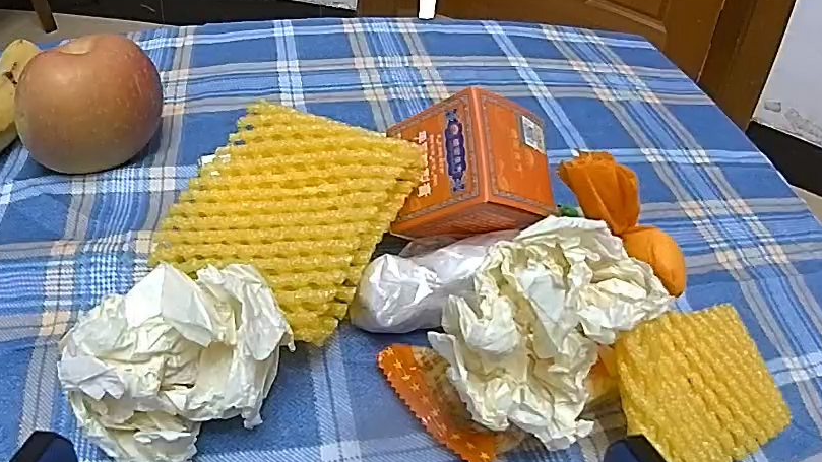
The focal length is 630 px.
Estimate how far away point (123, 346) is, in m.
0.159
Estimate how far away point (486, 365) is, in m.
0.167
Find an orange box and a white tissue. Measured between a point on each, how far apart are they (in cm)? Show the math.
Orange box: at (484, 180), depth ≈ 20.5 cm
White tissue: at (162, 358), depth ≈ 16.3 cm
Offset in the image plane ≈ 11.0 cm
Depth offset = 20.5 - 16.3 = 4.2 cm
Distance = √(offset in the image plane² + depth offset²) = √(11.0² + 4.2²) = 11.8 cm
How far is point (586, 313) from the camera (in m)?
0.161
